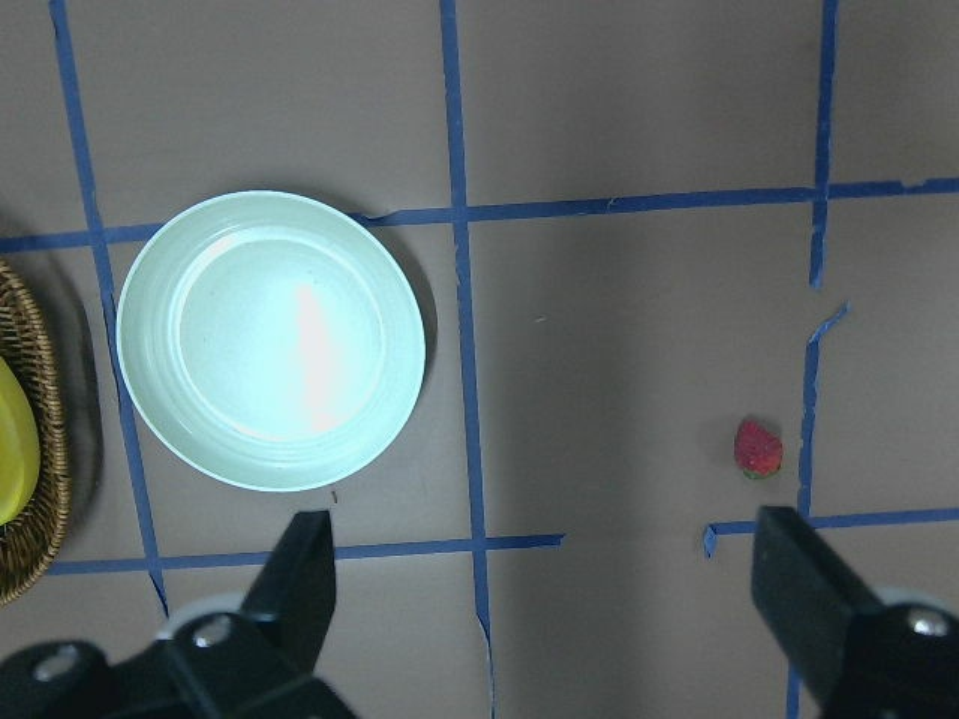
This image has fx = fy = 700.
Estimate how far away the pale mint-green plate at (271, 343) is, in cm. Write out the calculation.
Actual size ~ 20.0 cm
Edges: (202, 204), (339, 478)
Size in the image = sqrt((339 - 202)**2 + (478 - 204)**2) = 306 px
Distance from the camera = focal length * actual size / size in the image = 700 * 20.0 / 306 = 45.8 cm
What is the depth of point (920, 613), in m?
0.103
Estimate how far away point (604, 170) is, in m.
0.455
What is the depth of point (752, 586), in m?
0.148
